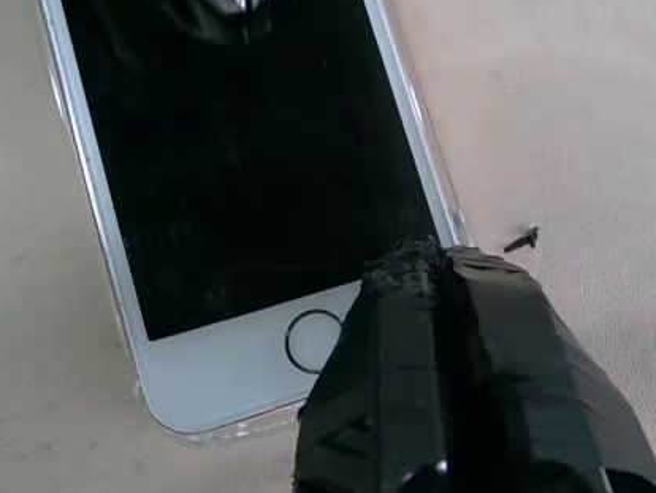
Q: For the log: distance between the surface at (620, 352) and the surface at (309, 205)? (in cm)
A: 5.8 centimetres
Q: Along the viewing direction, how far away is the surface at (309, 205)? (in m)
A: 0.102 metres
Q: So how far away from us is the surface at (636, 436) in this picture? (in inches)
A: 2.4 inches
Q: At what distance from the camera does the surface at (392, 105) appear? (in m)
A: 0.105 metres
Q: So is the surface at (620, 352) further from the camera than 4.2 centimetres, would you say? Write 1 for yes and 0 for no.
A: 1
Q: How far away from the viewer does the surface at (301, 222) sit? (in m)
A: 0.101 metres
